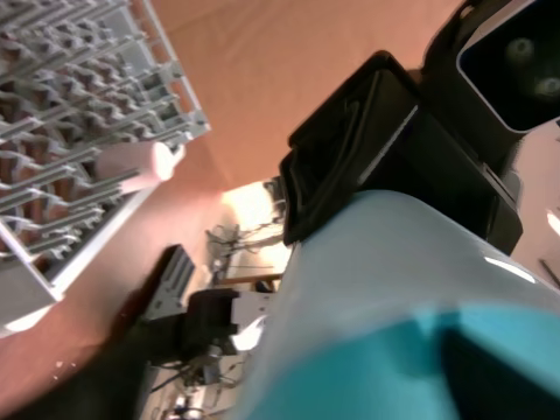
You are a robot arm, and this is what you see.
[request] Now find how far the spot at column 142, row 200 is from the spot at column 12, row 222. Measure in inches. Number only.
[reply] 9
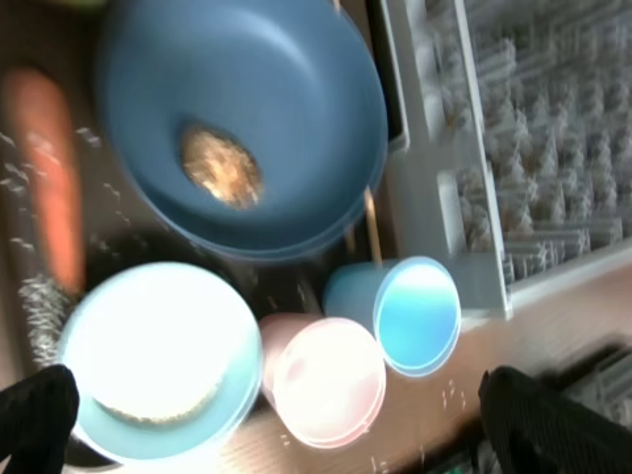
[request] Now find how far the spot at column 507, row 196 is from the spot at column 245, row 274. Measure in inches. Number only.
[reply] 12
